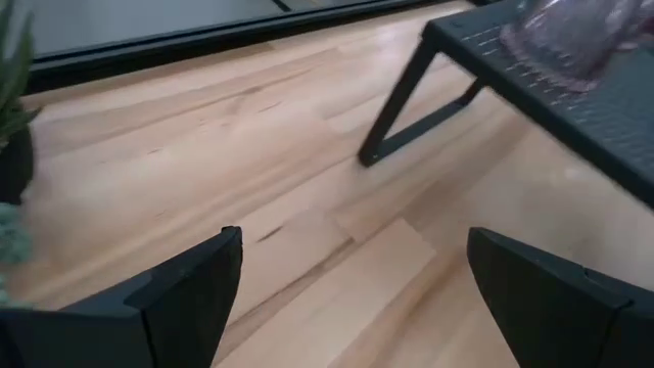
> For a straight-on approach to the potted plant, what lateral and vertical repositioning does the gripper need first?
17.7 cm to the left, then 1.3 cm up
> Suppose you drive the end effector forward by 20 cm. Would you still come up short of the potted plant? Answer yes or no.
no
